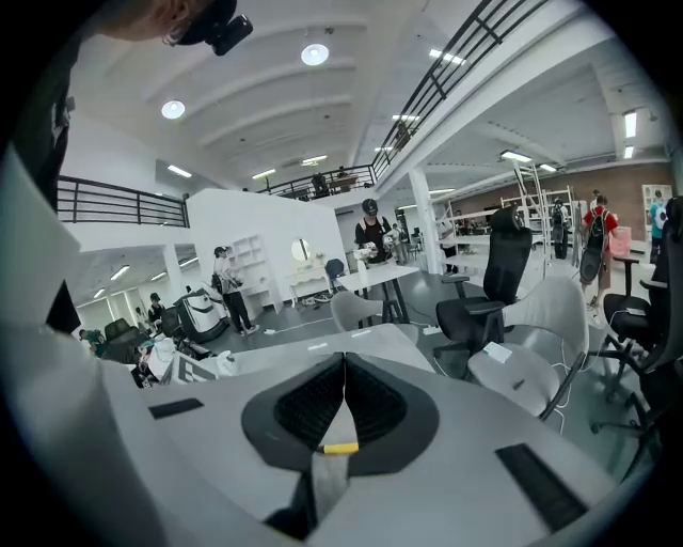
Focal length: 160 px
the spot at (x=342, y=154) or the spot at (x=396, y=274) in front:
The spot at (x=396, y=274).
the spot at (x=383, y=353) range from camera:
0.5 metres.
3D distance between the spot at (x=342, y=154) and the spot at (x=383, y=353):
9.6 metres.
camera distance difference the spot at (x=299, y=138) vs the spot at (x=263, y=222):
1.9 metres.
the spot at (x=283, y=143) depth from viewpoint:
5.5 metres.
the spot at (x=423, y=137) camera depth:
2.1 metres.
